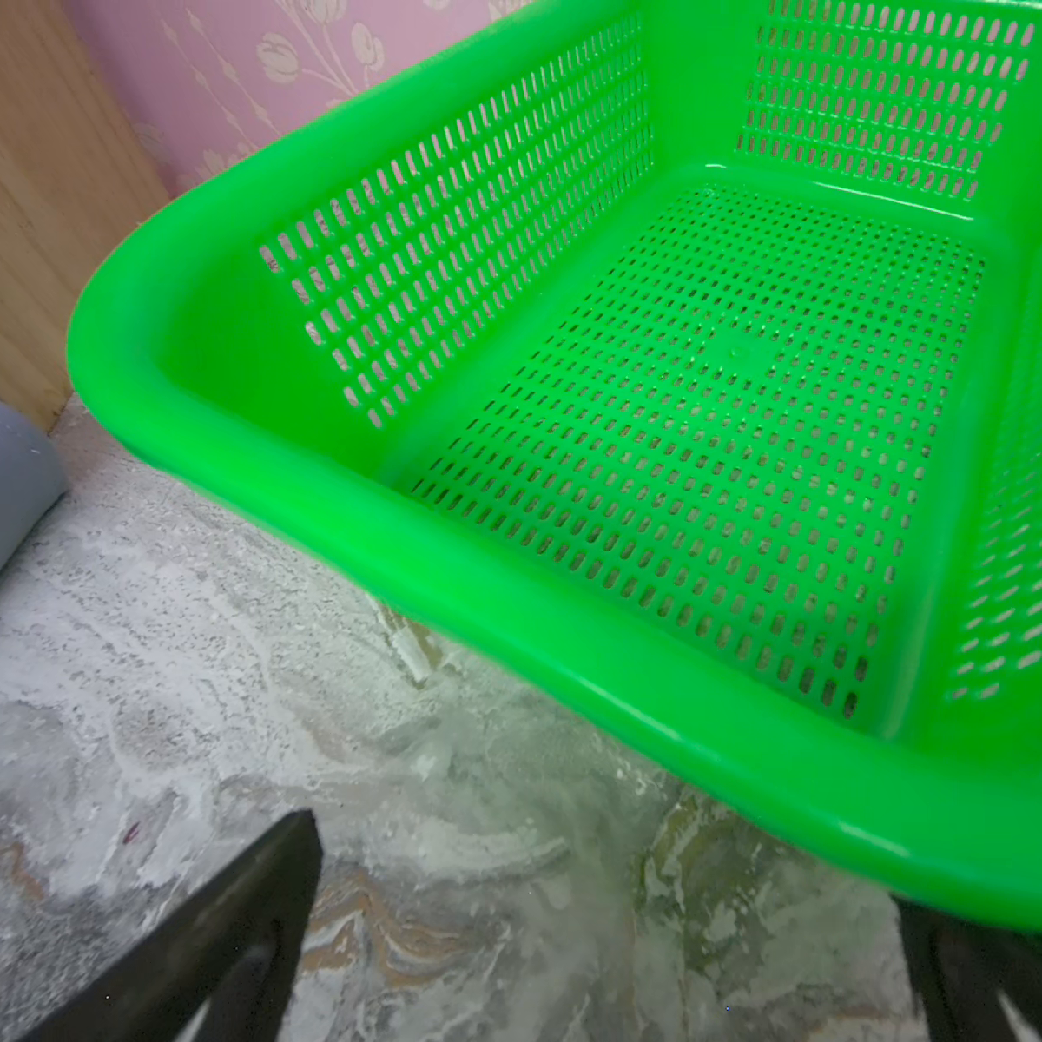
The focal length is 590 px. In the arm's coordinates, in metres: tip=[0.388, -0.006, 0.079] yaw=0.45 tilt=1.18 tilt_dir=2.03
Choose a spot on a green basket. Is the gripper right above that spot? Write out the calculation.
Green basket: pixel (789, 356)
Going straight down, the gripper lands at: (607, 918)
Error right in the image ≈ 0.083 m
Error up in the image ≈ 0.195 m
Image right, in the arm's axes = (cos(yaw), sin(yaw)) = (cos(0.45), sin(0.45)) = (0.900, 0.435)
Image up, in the arm's axes = (-sin(yaw), cos(yaw)) = (-0.435, 0.900)
Move = error right × image right + error up × image up = 0.083 × (0.900, 0.435) + 0.195 × (-0.435, 0.900) = (-0.010, 0.212) m
New position = tip + move = (0.388, -0.006) + (-0.010, 0.212) = (0.378, 0.206) m
Distance to move = √((-0.010)² + 0.212²) = 0.212 m
Lined up (within 0.02 m)? 0.212 ≥ 0.02, so no
